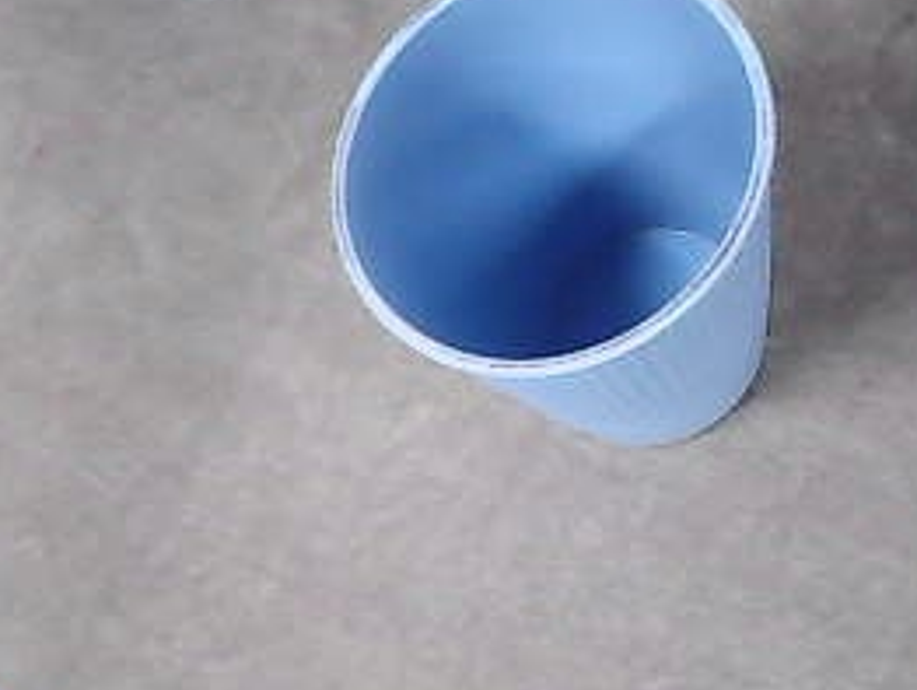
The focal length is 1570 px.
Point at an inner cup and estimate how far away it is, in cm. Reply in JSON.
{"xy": [554, 141], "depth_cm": 33.5}
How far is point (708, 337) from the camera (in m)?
0.299
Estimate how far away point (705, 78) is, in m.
0.290
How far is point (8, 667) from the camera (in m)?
0.441
